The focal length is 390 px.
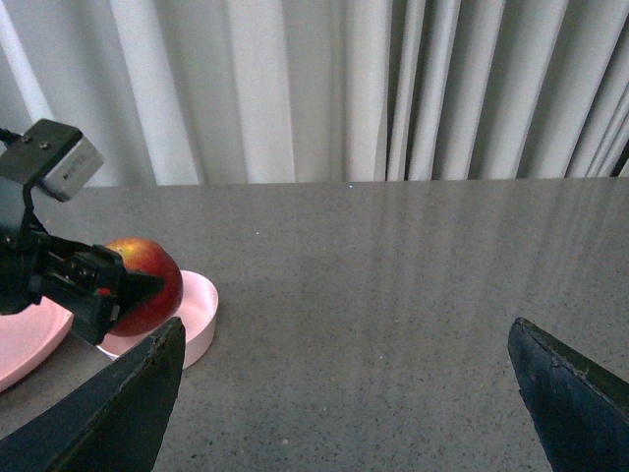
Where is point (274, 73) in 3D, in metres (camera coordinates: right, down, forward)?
(-0.064, -0.267, 0.622)

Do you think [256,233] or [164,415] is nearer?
[164,415]

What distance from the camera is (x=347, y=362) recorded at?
1.258ft

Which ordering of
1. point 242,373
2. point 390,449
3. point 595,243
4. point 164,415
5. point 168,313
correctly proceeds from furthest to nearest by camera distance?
point 595,243, point 242,373, point 168,313, point 390,449, point 164,415

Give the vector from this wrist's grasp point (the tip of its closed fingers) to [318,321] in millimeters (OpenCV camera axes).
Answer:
(-3, 66, 332)

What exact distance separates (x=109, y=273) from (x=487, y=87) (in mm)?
626

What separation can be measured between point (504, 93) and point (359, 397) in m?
0.553

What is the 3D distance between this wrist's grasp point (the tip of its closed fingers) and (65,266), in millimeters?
228

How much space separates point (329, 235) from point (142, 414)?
0.511 metres

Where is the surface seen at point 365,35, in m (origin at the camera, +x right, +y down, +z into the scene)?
(0.075, -0.304, 0.578)

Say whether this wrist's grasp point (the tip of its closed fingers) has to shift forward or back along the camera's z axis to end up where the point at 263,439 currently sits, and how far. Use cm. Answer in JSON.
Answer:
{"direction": "forward", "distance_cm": 21.8}

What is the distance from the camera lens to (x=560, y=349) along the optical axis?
0.086 meters

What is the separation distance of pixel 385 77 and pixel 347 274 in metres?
0.320

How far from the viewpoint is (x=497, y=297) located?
1.519 ft

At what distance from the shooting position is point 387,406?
1.124 feet

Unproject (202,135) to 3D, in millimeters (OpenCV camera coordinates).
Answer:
(-206, -194, 718)

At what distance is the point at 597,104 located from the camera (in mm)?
643

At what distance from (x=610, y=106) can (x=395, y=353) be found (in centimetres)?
57.7

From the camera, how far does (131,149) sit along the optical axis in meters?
0.737

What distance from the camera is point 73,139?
23.0 cm

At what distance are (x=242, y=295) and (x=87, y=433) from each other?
410 millimetres

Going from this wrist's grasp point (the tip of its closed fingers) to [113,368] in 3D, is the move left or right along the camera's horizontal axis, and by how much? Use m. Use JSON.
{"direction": "left", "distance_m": 0.048}

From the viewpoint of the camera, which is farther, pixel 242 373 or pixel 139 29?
pixel 139 29

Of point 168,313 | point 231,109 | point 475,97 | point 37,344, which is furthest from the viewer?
point 231,109

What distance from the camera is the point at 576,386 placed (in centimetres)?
7.8

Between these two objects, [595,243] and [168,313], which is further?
[595,243]

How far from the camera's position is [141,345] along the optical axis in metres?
0.086
